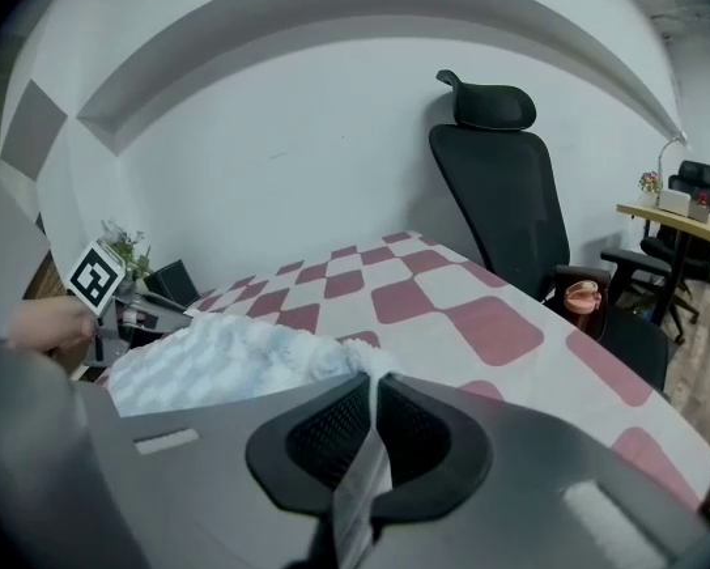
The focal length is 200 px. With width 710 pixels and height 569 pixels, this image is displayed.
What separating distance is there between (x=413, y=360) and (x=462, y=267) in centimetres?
17.3

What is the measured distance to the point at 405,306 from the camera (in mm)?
217

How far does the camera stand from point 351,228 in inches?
21.39

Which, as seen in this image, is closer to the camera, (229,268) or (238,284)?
(238,284)

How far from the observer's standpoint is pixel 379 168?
479 millimetres

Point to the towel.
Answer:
(228, 347)

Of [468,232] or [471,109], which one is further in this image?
[468,232]

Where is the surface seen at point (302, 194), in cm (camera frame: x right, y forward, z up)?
(-14.4, 49.6, 24.1)

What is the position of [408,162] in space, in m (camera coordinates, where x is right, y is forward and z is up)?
(0.143, 0.476, 0.337)

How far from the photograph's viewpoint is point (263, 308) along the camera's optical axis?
31.6cm

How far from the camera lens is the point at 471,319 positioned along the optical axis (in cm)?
16.7

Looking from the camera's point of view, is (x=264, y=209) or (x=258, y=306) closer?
(x=258, y=306)

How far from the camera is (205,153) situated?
1.380 feet

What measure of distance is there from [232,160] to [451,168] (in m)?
0.55

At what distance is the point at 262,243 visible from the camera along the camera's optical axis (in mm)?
542

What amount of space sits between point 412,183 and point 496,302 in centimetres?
44.7

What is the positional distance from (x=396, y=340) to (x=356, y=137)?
20.21 inches

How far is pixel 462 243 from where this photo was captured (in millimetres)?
582
